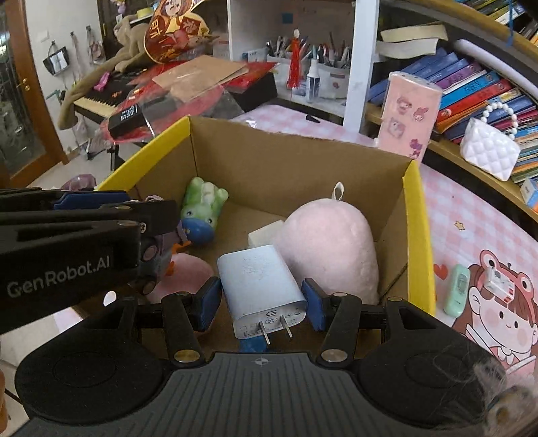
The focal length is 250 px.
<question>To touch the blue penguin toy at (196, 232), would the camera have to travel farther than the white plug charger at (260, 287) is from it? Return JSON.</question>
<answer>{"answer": "yes"}</answer>
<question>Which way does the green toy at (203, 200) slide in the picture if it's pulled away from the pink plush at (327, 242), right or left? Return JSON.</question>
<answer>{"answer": "left"}</answer>
